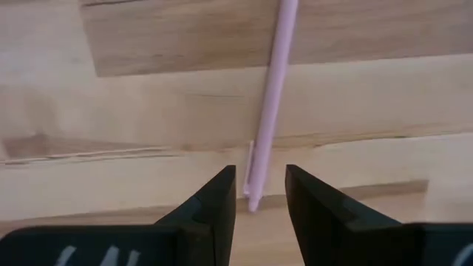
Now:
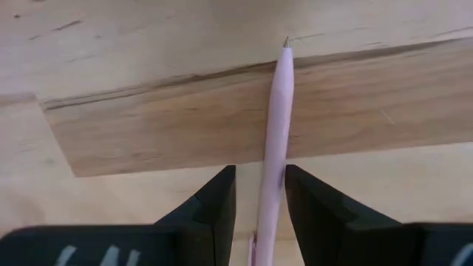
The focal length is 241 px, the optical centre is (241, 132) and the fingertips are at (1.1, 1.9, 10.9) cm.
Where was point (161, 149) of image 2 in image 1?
[179, 51]
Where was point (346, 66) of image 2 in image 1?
out of view
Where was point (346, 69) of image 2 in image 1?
out of view
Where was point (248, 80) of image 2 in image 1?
out of view
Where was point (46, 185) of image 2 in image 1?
[67, 85]
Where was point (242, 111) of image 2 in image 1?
[253, 19]
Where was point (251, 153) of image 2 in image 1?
[258, 57]
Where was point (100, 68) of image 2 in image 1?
out of view
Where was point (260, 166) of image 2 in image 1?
[264, 70]
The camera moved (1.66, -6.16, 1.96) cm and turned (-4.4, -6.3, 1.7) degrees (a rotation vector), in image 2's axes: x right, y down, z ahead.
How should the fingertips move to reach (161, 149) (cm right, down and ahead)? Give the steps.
Same point in image 1: (179, 51)
Lens distortion: small
With the camera's turn undone = (179, 51) rotated by (4.4, 6.3, -1.7) degrees = (203, 33)
Parallax in y = 33 - 149 = -116 px
Pixels from centre = 33 - 132 = -99 px
Depth = (focal length × move down - pixels from centre × move ahead) / parallax = (241 × (-6.16) - (-99) × 1.96) / (-116) = (-1484.56 - (-194.04)) / (-116) = -1290.52 / (-116) = 11.1 cm
Right of the camera = (x - centre x) × depth / focal length = (161 - 241) × 11.1 / 241 = -3.7 cm
Down from the camera = (y - centre y) × depth / focal length = (149 - 132) × 11.1 / 241 = 0.8 cm
From the fingertips = (right, down, depth) - fingertips = (-3.7, 0.8, 11.1) - (1.1, 1.9, 10.9) = (-4.8, -1.1, 0.2) cm
Between the fingers? maybe
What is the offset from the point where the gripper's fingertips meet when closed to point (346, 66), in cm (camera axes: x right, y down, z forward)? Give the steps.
Same point in image 1: out of view, so can't triangulate
Estimated depth ≈ 9.2 cm
Right of the camera = (x - centre x) × depth / focal length = (346 - 241) × 9.2 / 241 = 4.0 cm
Down from the camera = (y - centre y) × depth / focal length = (66 - 132) × 9.2 / 241 = -2.5 cm
From the fingertips = (right, down, depth) - fingertips = (4.0, -2.5, 9.2) - (1.1, 1.9, 10.9) = (2.9, -4.4, -1.7) cm
Between the fingers? no
